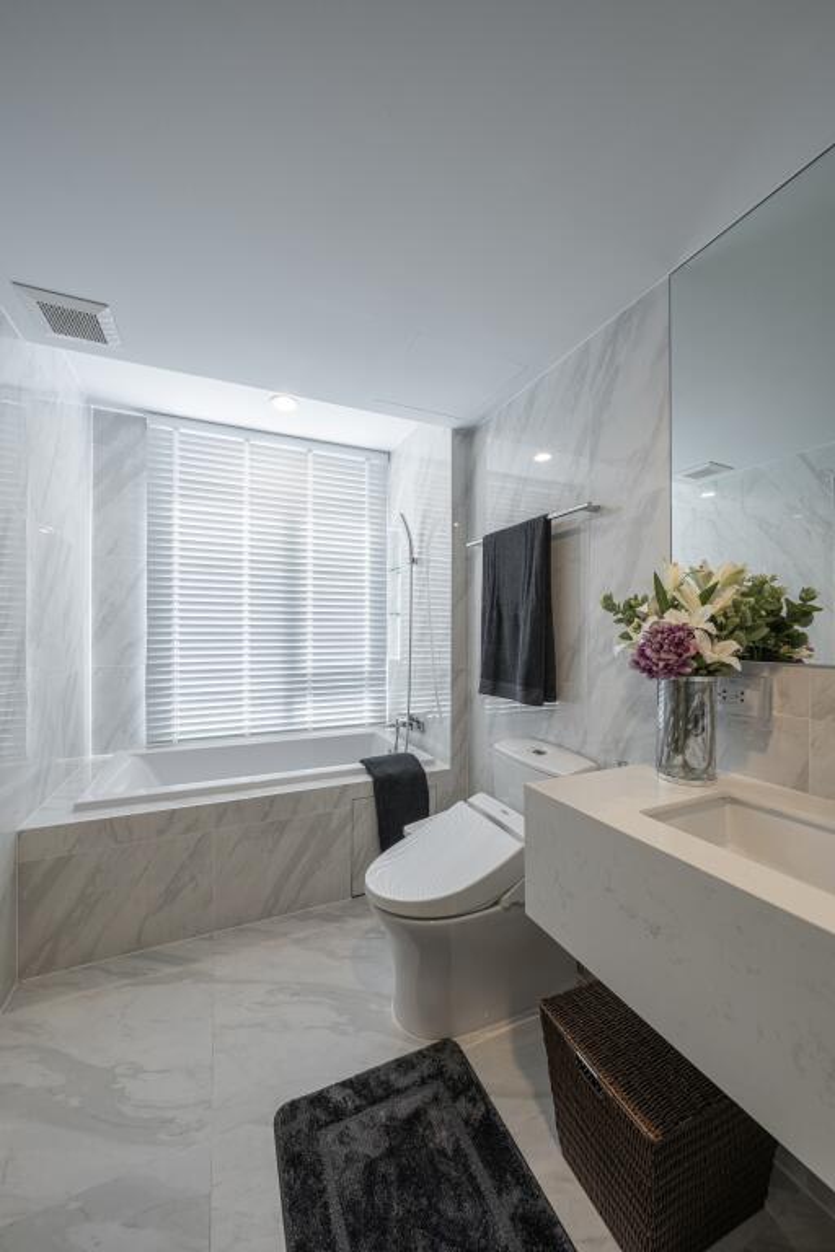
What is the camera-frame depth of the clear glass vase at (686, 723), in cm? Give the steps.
Opposite edges: (687, 677), (685, 782)
Actual size parallel to the image plane ≈ 24.5 cm
Size in pixels = √((687 − 685)² + (782 − 677)²) = 105 px
Focal length ≈ 490 px
Distance = focal length × actual size ÷ size in pixels = 490 × 24.5 ÷ 105 = 114.3 cm
